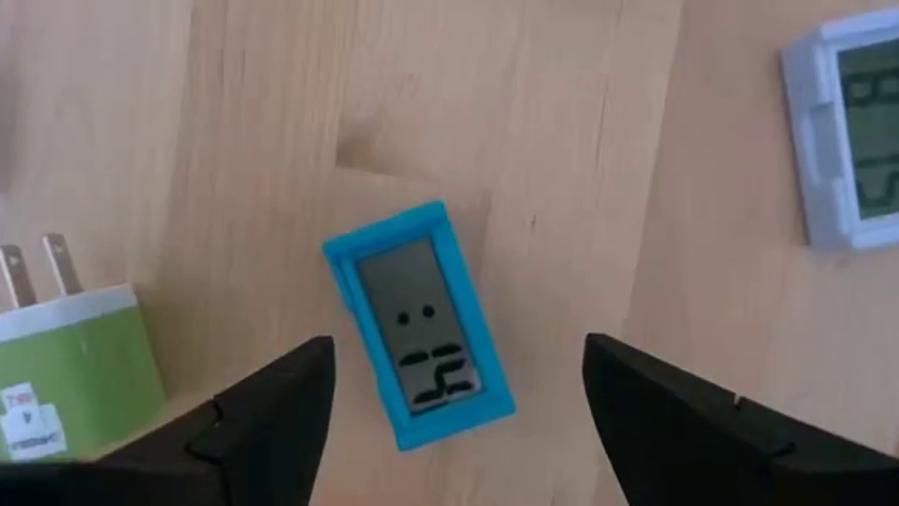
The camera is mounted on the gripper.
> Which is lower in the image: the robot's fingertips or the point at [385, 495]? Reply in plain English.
The point at [385, 495] is lower in the image.
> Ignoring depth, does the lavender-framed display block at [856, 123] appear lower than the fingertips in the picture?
No.
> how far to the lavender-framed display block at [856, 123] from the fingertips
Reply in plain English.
Estimated at 131 mm.
